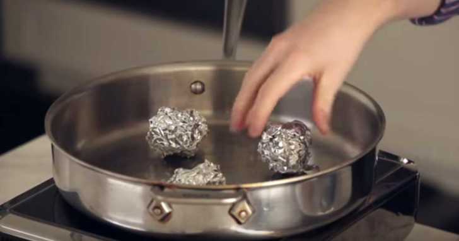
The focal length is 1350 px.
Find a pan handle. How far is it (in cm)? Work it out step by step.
Location: (199, 199)
Endpoints: (151, 200), (249, 203)
Size in pixels = sqrt((249 - 151)**2 + (203 - 200)**2) = 98 px
Physical size ~ 7.7 cm
Distance = focal length * physical size / size in pixels = 1350 * 7.7 / 98 = 106.1 cm
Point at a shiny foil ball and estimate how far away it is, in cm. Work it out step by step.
Location: (176, 132)
Endpoints: (147, 135), (208, 128)
Size in pixels = sqrt((208 - 147)**2 + (135 - 128)**2) = 61 px
Physical size ~ 5.7 cm
Distance = focal length * physical size / size in pixels = 1350 * 5.7 / 61 = 126.1 cm
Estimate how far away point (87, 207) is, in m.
1.113
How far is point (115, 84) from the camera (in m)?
1.296
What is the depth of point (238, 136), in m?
1.286
